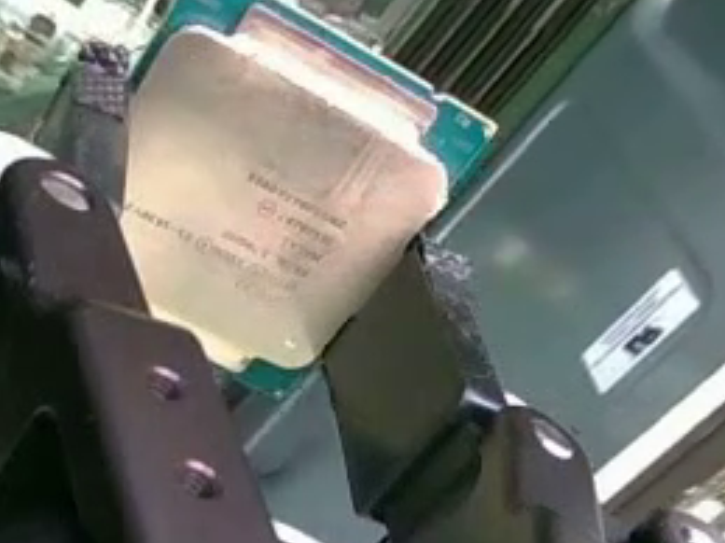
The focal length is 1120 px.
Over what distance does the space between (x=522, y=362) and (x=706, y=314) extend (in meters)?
0.057

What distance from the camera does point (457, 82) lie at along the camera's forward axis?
1.132 ft

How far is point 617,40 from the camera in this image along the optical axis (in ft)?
1.114

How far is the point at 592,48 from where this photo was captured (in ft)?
1.138

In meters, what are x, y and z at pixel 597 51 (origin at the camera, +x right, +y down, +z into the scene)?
(0.067, -0.064, 0.344)

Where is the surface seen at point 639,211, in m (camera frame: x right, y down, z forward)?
(0.067, -0.015, 0.291)

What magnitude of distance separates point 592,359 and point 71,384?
0.680 ft

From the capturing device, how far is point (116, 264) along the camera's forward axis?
10.1 centimetres

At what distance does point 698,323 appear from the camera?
9.94 inches

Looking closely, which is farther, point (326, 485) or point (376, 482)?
point (326, 485)

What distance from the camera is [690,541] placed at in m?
0.120

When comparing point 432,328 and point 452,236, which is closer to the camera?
point 432,328

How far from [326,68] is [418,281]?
0.098ft

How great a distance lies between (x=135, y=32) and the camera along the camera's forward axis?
1.073 feet

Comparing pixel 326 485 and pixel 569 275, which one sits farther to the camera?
pixel 326 485

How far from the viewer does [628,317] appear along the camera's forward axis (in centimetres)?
27.3

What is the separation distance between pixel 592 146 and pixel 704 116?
0.126 ft

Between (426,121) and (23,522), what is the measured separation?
0.283ft

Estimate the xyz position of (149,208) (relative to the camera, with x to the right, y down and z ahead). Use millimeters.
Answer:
(-28, -8, 143)

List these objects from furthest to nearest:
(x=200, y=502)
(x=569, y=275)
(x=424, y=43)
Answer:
(x=424, y=43)
(x=569, y=275)
(x=200, y=502)

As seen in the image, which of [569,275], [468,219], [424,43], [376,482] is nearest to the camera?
[376,482]

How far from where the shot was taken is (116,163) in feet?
0.404
